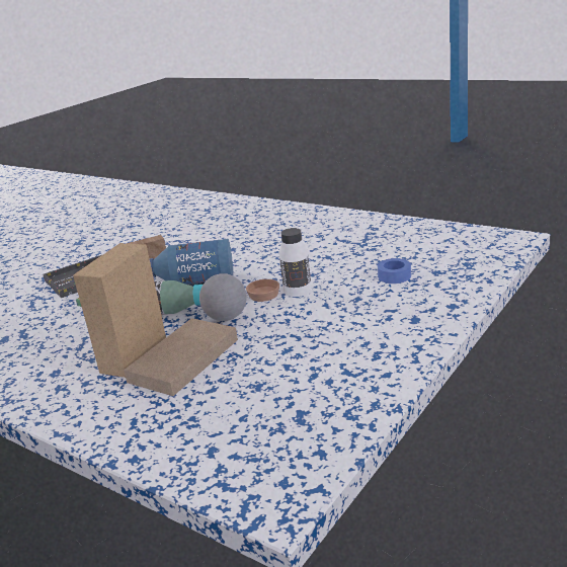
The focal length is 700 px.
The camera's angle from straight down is 64 deg.
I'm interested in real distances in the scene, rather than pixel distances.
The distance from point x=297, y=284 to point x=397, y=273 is 14.9 cm.
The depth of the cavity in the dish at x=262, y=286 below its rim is 1.1 cm.
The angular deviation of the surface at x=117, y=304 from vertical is 0 deg.
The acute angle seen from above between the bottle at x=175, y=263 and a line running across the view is 2 deg.
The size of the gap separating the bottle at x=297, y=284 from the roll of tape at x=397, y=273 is 10.2 cm.
